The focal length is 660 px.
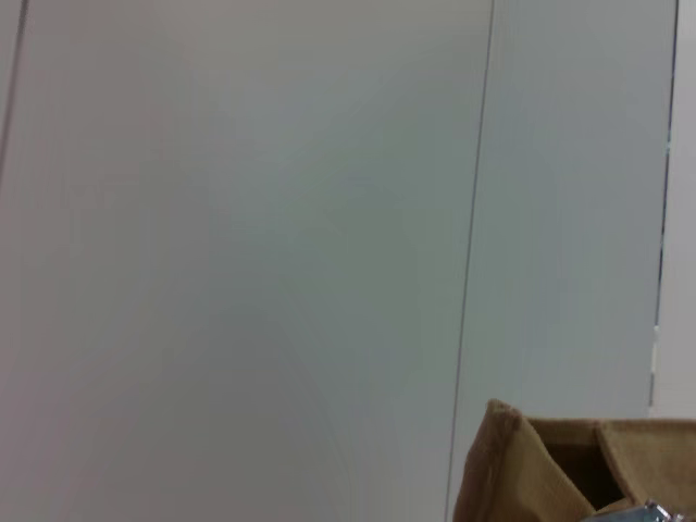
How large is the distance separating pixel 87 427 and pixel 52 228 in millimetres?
116

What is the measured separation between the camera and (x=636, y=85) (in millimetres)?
811

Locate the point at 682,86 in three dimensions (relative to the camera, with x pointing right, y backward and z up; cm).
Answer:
(44.7, -87.5, 23.3)

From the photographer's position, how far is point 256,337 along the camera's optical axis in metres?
0.454

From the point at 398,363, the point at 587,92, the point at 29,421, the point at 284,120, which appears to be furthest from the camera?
the point at 587,92

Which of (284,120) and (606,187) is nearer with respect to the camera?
(284,120)

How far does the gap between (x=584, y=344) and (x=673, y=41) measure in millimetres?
433

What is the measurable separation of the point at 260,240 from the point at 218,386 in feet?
0.331

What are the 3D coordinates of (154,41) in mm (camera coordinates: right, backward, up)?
(-110, -395, 132)

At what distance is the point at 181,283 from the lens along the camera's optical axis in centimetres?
41.5

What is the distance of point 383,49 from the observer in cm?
51.6

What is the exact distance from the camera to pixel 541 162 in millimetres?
678

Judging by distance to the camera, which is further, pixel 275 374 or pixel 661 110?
pixel 661 110

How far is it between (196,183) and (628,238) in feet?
1.964

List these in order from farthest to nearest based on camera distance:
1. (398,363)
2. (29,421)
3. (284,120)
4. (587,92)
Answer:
(587,92) → (398,363) → (284,120) → (29,421)

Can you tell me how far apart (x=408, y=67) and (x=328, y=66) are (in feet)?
0.281

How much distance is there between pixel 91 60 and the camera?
0.374 m

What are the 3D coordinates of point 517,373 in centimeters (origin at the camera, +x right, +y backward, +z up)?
(17.6, -66.6, -11.0)

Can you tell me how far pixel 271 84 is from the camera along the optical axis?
44.9cm

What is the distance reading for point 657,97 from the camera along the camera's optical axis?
850mm

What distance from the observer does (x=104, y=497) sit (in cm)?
39.3

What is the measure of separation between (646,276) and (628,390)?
5.86 inches

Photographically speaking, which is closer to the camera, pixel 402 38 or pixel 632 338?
pixel 402 38
